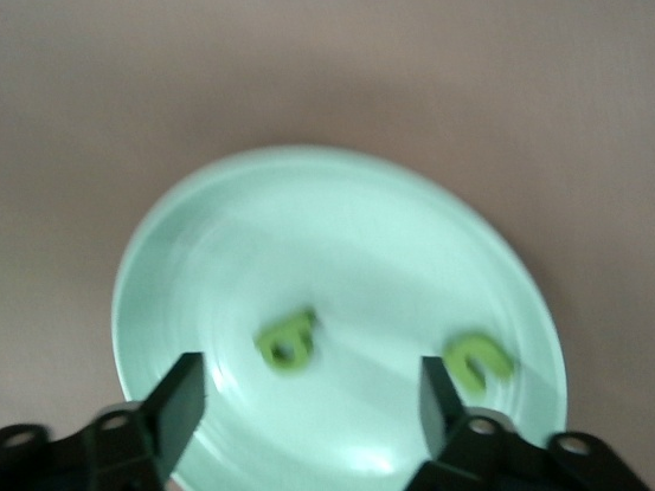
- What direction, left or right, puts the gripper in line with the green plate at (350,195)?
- Horizontally, the green plate at (350,195) is offset from the gripper to the right.
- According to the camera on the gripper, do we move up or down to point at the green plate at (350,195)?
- As shown by the wrist cam, the gripper reaches the green plate at (350,195) in aim by moving up.
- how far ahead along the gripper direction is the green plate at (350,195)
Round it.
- Moving straight along its axis, the tool tip reaches the level of the green plate at (350,195) after 3 centimetres.
